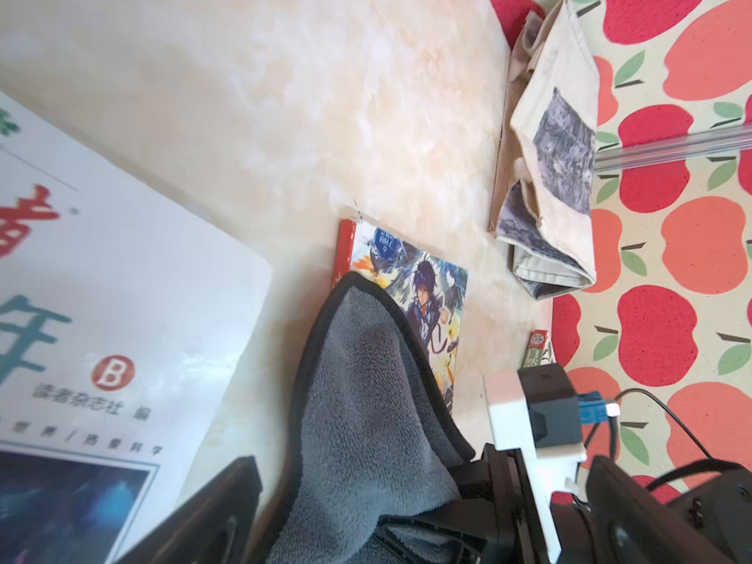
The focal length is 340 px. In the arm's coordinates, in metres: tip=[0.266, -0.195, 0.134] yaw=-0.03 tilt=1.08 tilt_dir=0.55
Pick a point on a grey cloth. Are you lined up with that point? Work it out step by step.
Grey cloth: at (376, 444)
Spot straight below the gripper: (207, 398)
Offset right in the image ≈ 0.061 m
Offset up in the image ≈ -0.030 m
Image right, in the arm's axes = (cos(yaw), sin(yaw)) = (cos(-0.03), sin(-0.03)) = (1.000, -0.030)
Image up, in the arm's axes = (-sin(yaw), cos(yaw)) = (0.030, 1.000)
Move = offset right × image right + offset up × image up = 0.061 × (1.000, -0.030) + (-0.030) × (0.030, 1.000) = (0.060, -0.032) m
Goal = tip + move = (0.266, -0.195) + (0.060, -0.032) = (0.326, -0.227) m
Length of the move = √(0.060² + (-0.032)²) = 0.068 m
Lined up (within 0.02 m)? 0.068 ≥ 0.02, so no
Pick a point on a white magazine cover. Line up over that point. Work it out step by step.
White magazine cover: at (103, 299)
Spot straight below the gripper: (207, 398)
Offset right in the image ≈ -0.044 m
Offset up in the image ≈ 0.045 m
Image right, in the arm's axes = (cos(yaw), sin(yaw)) = (cos(-0.03), sin(-0.03)) = (1.000, -0.030)
Image up, in the arm's axes = (-sin(yaw), cos(yaw)) = (0.030, 1.000)
Move = offset right × image right + offset up × image up = -0.044 × (1.000, -0.030) + 0.045 × (0.030, 1.000) = (-0.043, 0.046) m
Goal = tip + move = (0.266, -0.195) + (-0.043, 0.046) = (0.223, -0.149) m
Length of the move = √((-0.043)² + 0.046²) = 0.063 m
Already lined up (within 0.02 m)? 0.063 ≥ 0.02, so no
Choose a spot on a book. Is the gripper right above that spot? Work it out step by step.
Book: at (420, 280)
Spot straight below the gripper: (207, 398)
Offset right in the image ≈ 0.154 m
Offset up in the image ≈ 0.056 m
Image right, in the arm's axes = (cos(yaw), sin(yaw)) = (cos(-0.03), sin(-0.03)) = (1.000, -0.030)
Image up, in the arm's axes = (-sin(yaw), cos(yaw)) = (0.030, 1.000)
Move = offset right × image right + offset up × image up = 0.154 × (1.000, -0.030) + 0.056 × (0.030, 1.000) = (0.156, 0.051) m
Goal = tip + move = (0.266, -0.195) + (0.156, 0.051) = (0.422, -0.144) m
Length of the move = √(0.156² + 0.051²) = 0.164 m
Lined up (within 0.02 m)? 0.164 ≥ 0.02, so no
